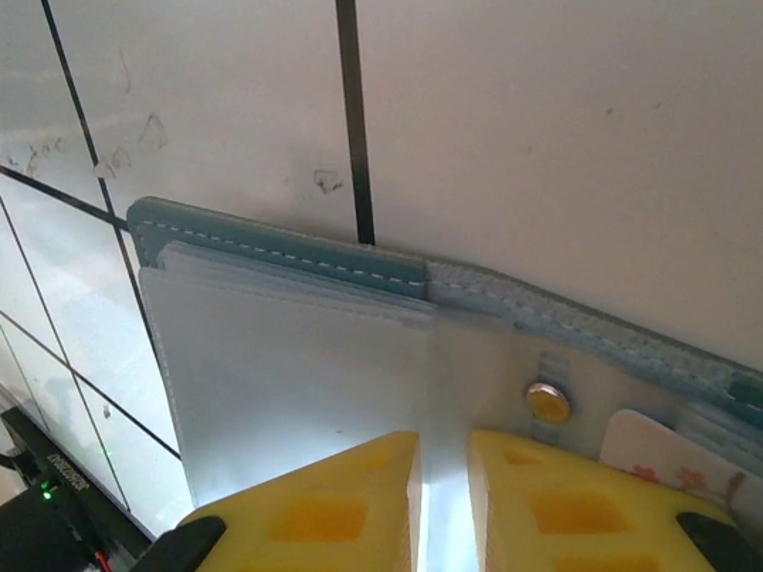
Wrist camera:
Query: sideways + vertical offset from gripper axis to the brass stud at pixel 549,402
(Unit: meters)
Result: 0.014 m right, 0.017 m up.
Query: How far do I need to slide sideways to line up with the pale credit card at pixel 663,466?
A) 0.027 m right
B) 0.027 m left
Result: A
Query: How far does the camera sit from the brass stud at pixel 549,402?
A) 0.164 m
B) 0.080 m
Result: B
